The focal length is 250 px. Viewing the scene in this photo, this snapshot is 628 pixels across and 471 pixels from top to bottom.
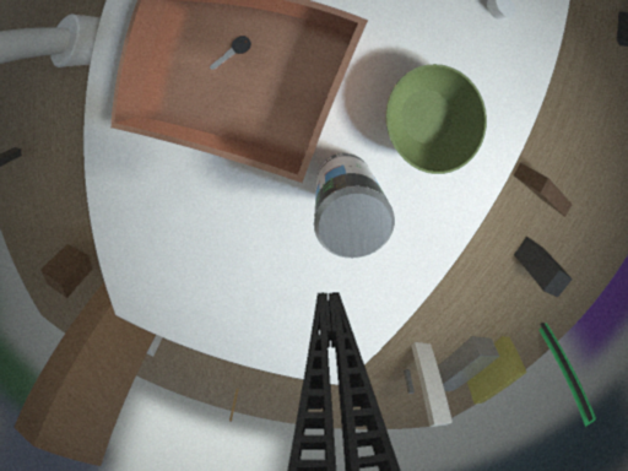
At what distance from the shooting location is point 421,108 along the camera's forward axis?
0.794 ft

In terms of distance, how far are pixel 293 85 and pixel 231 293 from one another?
340 millimetres

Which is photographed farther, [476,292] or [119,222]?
[476,292]

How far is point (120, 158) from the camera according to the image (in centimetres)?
28.2

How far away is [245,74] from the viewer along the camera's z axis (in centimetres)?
23.0

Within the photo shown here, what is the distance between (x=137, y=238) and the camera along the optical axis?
357 mm

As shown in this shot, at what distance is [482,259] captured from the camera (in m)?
1.510

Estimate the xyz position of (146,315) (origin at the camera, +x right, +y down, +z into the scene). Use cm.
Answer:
(-39.6, 19.0, 47.5)

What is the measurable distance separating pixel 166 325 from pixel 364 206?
0.542 m

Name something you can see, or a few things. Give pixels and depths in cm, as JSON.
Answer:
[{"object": "bowl", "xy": [436, 119], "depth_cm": 24.7}, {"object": "key", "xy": [236, 48], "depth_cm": 21.1}, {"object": "can", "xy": [351, 209], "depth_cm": 18.5}, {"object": "bin", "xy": [244, 90], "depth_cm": 24.0}]

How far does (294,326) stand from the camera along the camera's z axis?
45.1 cm

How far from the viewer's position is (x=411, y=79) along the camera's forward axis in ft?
0.694

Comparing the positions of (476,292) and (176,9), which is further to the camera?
(476,292)

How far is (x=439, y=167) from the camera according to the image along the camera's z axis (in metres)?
0.250

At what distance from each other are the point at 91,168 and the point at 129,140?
4.46 inches

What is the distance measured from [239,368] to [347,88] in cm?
282.8

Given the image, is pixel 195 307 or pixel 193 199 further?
pixel 195 307

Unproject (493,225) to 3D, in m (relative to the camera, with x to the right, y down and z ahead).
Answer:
(1.199, -0.070, 1.360)
